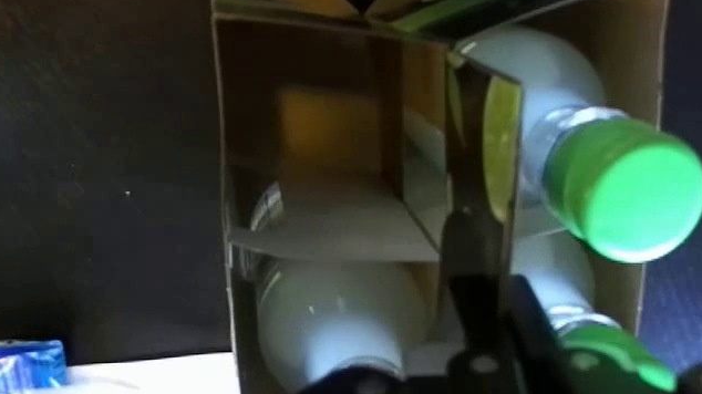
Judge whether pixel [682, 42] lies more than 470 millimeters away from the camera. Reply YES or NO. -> NO
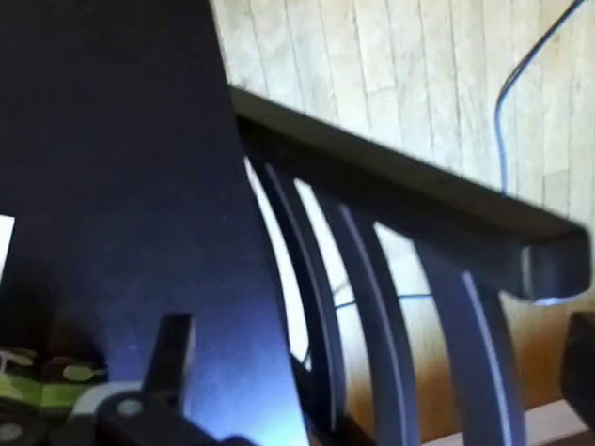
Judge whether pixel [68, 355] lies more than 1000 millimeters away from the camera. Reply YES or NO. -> NO
